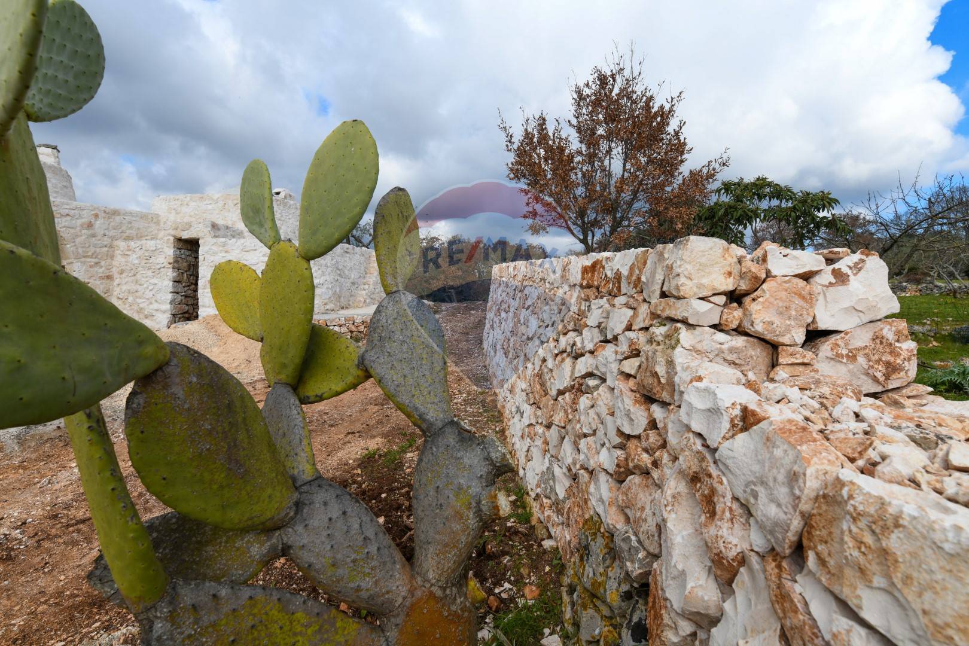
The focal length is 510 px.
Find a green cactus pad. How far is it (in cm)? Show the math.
Position in the image: (114, 511)
Edges: (79, 413), (148, 605)
Apparent size = sqrt((148 - 79)^2 + (605 - 413)^2) = 204 px
Real size: about 34.3 cm
Distance from the camera = focal length * real size / apparent size = 510 * 34.3 / 204 = 85.8 cm
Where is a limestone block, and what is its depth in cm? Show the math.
Position in the image: (686, 554)
Edges: (675, 467), (701, 624)
Apparent size = sqrt((701 - 675)^2 + (624 - 467)^2) = 159 px
Real size: about 29.2 cm
Distance from the camera = focal length * real size / apparent size = 510 * 29.2 / 159 = 93.7 cm
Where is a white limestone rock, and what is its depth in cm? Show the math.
Position in the image: (779, 475)
Edges: (772, 419), (789, 553)
Apparent size = sqrt((789 - 772)^2 + (553 - 419)^2) = 135 px
Real size: about 19.7 cm
Distance from the camera = focal length * real size / apparent size = 510 * 19.7 / 135 = 74.4 cm
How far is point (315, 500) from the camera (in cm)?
111.7
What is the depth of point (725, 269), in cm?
109.5
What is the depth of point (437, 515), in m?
1.201
